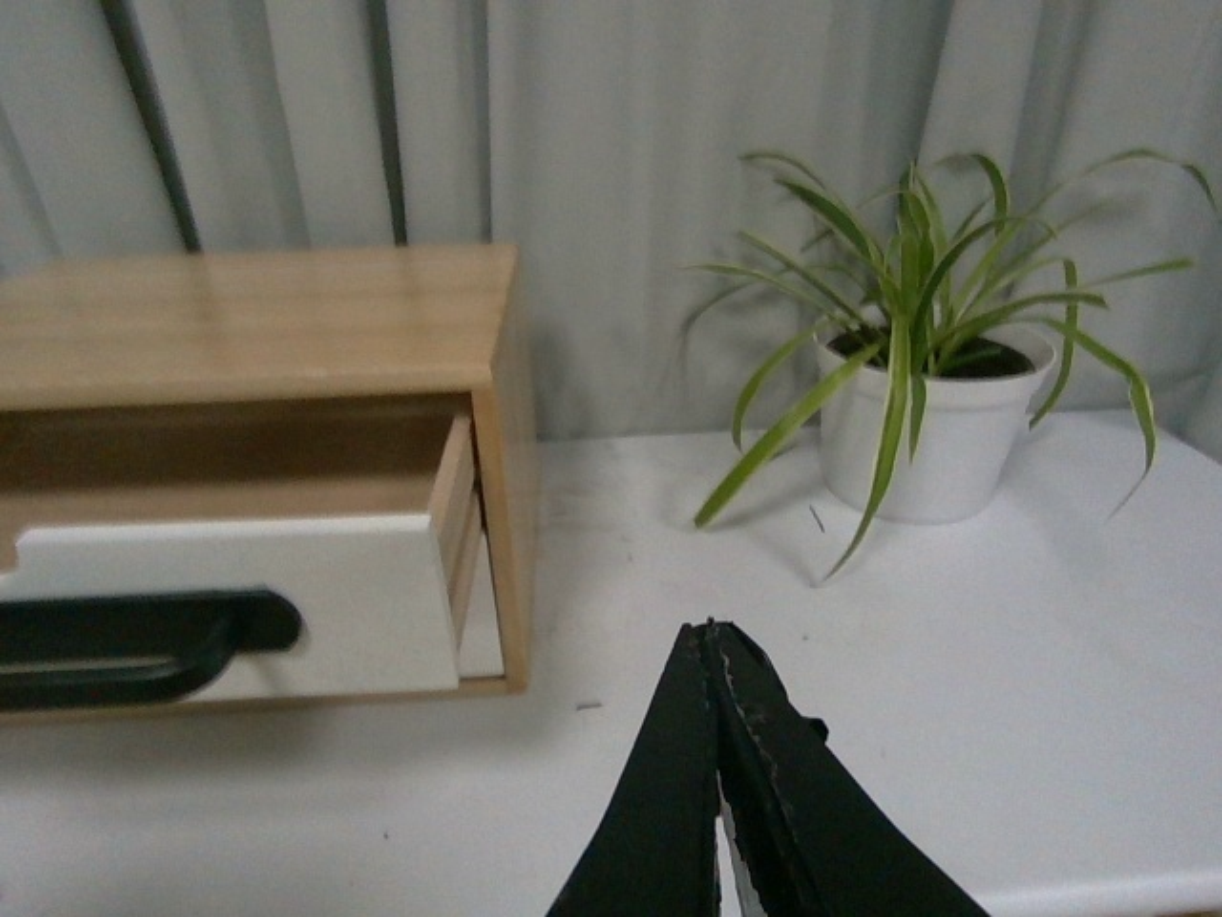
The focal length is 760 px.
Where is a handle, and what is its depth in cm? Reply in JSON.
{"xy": [134, 646], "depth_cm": 25.8}
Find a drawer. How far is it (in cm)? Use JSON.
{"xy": [354, 593], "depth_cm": 27.1}
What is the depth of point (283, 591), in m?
0.268
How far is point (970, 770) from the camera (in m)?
0.406
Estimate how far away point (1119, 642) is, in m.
0.486
